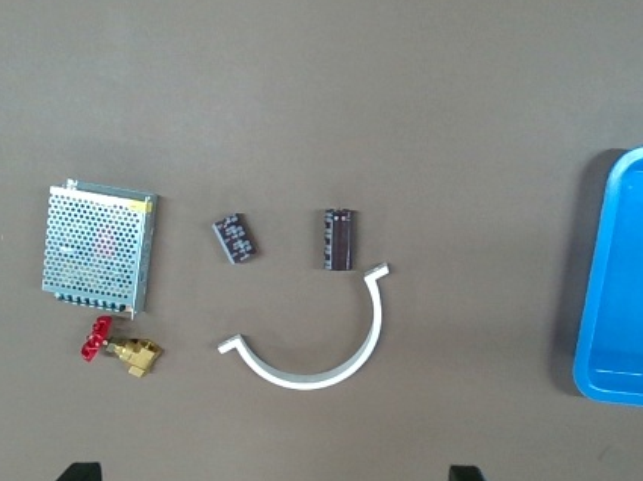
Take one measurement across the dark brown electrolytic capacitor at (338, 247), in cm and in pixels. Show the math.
Physical size ≈ 6.2 cm
Opposite edges: (338, 209), (338, 269)
Size in pixels = 269 − 209 = 60 px
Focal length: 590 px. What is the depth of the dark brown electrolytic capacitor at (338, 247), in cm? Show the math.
Distance from the camera = focal length × physical size ÷ size in pixels = 590 × 6.2 ÷ 60 = 61.0 cm
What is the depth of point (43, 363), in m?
0.660
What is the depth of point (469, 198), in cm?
60.8
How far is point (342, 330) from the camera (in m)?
0.639
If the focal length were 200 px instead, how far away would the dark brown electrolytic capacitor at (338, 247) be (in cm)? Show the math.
Distance from the camera = focal length × physical size ÷ size in pixels = 200 × 6.2 ÷ 60 = 20.7 cm
